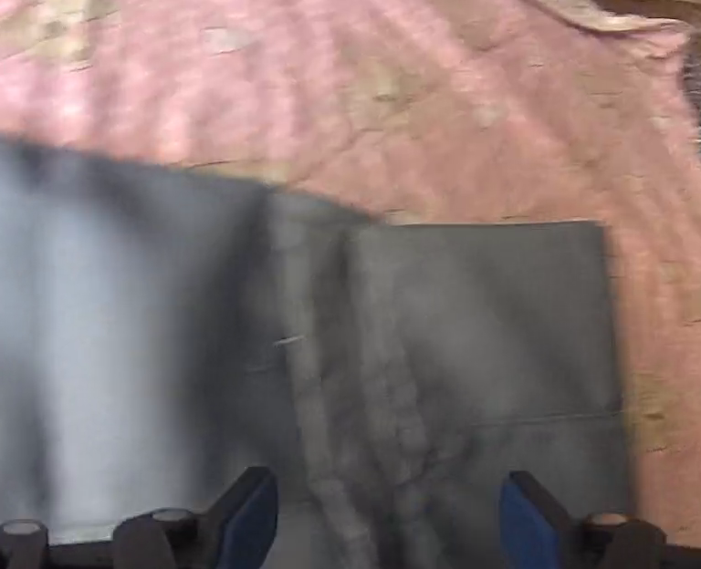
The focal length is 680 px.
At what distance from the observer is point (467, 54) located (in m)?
0.410

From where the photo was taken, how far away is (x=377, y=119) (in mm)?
331

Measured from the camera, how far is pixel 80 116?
0.239 meters

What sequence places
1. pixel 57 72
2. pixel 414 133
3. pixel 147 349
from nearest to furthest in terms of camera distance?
pixel 147 349 → pixel 57 72 → pixel 414 133

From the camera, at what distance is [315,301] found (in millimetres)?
244

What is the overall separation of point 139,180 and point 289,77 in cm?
11.5

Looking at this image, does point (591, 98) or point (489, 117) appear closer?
point (489, 117)

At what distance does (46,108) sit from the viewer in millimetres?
232

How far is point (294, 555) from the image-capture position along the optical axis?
0.201m

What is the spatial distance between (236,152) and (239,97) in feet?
0.103

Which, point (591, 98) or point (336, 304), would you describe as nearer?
point (336, 304)

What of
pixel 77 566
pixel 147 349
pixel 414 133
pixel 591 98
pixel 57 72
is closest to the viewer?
pixel 77 566

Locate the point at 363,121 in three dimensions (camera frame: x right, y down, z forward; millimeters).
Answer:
(6, -79, 325)

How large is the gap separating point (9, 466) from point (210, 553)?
0.099 meters

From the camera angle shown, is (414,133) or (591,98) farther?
(591,98)

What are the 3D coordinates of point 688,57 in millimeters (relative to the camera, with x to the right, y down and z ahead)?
(342, -240, 613)

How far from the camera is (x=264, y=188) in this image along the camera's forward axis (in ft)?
0.832

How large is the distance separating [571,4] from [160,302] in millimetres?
485

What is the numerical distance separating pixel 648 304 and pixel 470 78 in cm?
17.8

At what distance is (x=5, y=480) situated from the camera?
163mm

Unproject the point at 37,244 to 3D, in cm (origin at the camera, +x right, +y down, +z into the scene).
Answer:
(-9.6, -1.3, 19.5)

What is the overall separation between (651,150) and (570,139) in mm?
122

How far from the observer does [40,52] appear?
23.9cm
